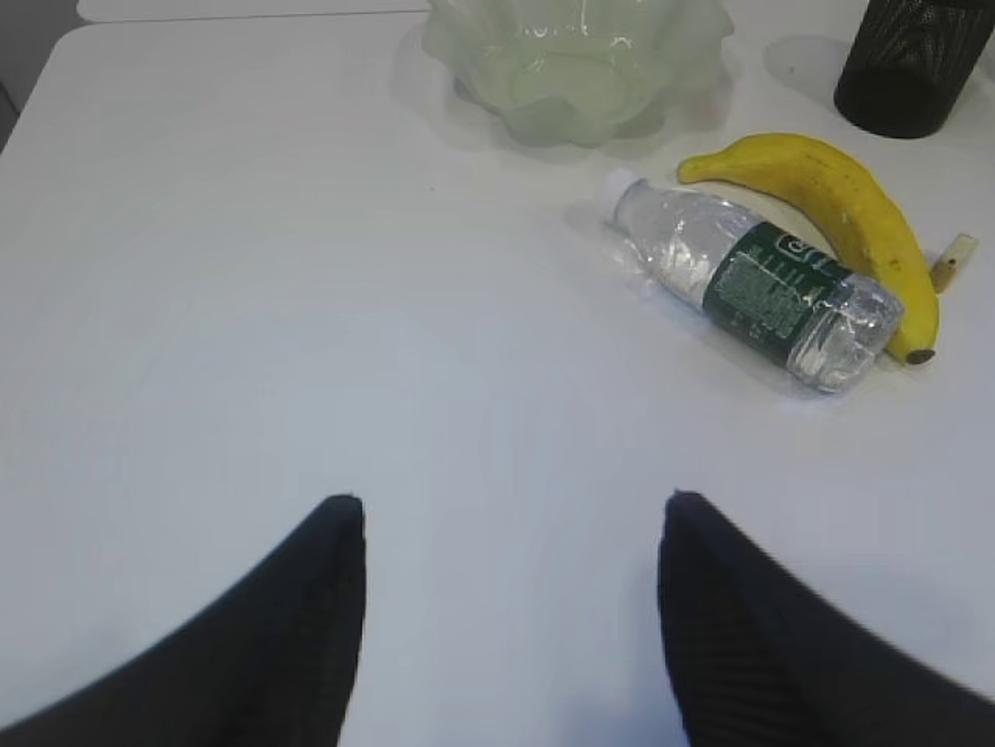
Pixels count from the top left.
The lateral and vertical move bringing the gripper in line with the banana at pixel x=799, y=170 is 18.2cm to the right and 0.4cm up.
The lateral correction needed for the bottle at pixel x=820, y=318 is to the right.
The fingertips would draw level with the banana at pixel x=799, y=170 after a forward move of 38.5cm.
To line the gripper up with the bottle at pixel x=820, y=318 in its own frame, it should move 15.4cm to the right and 4.9cm down.
